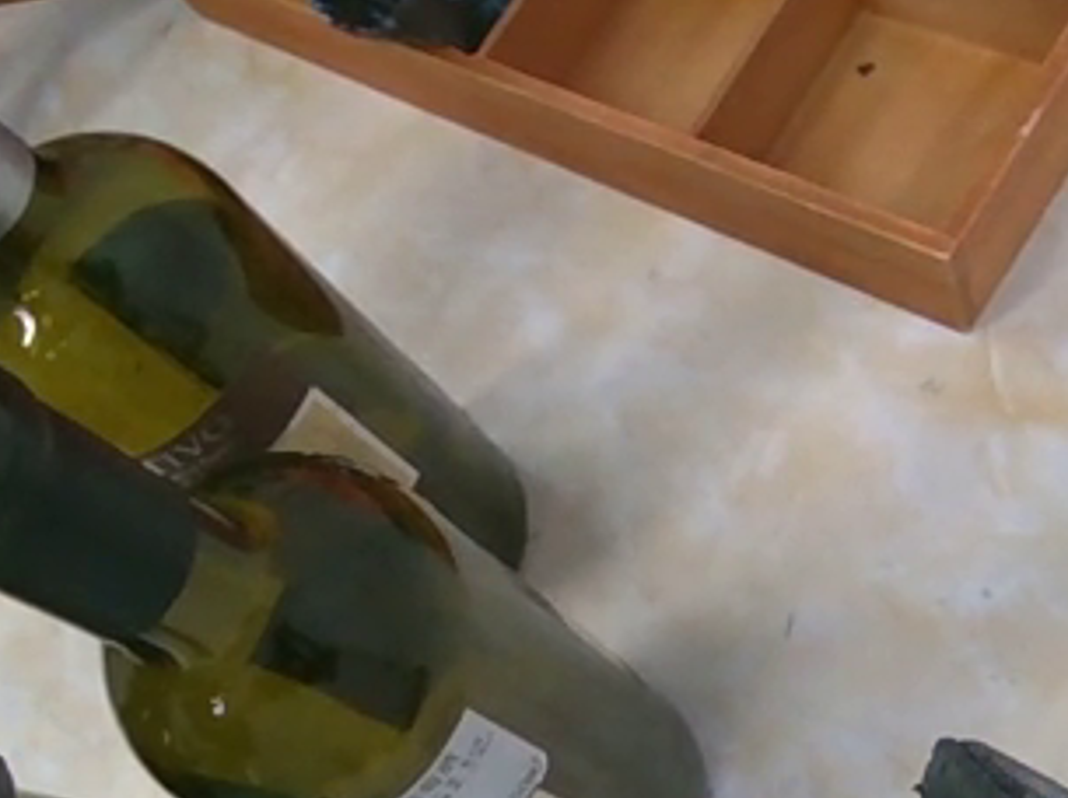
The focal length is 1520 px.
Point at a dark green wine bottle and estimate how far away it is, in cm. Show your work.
Position in the image: (369, 705)
Endpoints: (145, 761), (373, 473)
Size in pixels = √((373 − 145)² + (761 − 473)²) = 367 px
Actual size ≈ 6.8 cm
Distance = focal length × actual size / size in pixels = 1520 × 6.8 / 367 = 28.2 cm
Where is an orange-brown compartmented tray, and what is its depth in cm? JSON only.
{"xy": [821, 33], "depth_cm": 46.9}
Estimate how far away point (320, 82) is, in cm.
57.7
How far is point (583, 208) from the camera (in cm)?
51.5
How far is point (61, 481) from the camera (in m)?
0.209
